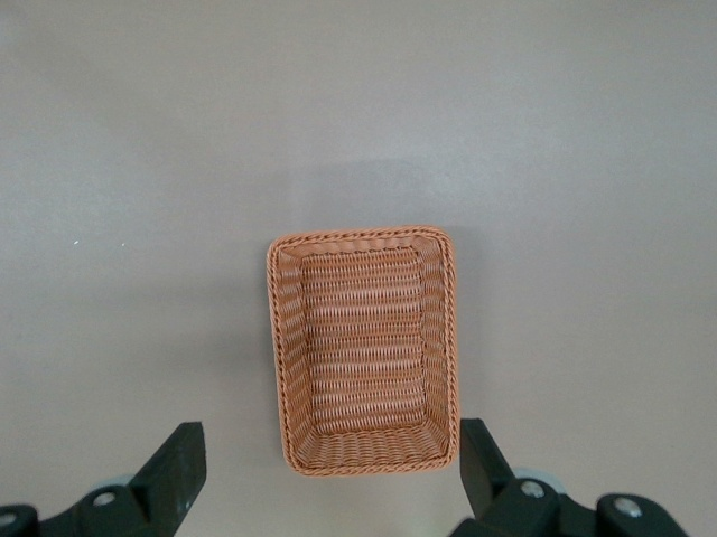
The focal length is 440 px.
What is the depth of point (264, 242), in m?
0.617
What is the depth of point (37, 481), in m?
0.664
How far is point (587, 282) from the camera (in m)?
0.615
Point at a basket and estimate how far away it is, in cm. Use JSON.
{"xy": [362, 299], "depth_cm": 61.8}
